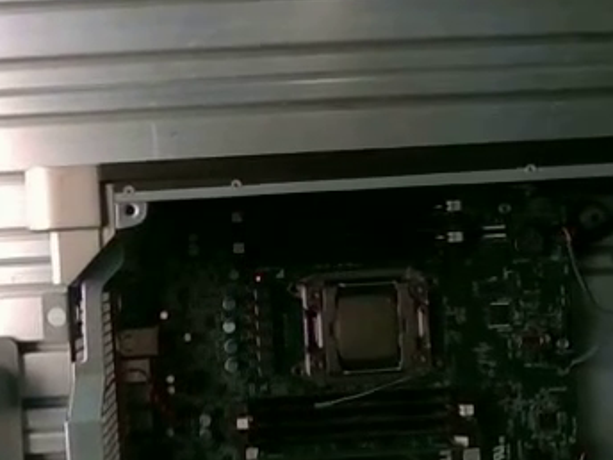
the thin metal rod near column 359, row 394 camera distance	47.2 centimeters
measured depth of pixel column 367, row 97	50.6 centimeters
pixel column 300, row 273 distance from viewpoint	47.6 centimeters
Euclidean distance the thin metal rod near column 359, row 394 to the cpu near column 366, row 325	4.7 centimeters
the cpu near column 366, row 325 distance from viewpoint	47.3 centimeters
